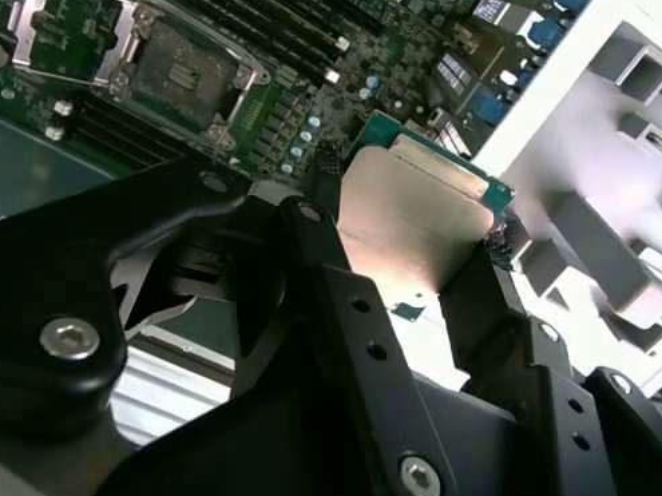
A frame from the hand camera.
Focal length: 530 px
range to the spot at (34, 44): 366 mm.
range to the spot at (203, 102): 379 mm.
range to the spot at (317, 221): 109 mm.
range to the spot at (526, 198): 426 mm.
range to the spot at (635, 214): 428 mm.
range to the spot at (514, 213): 432 mm.
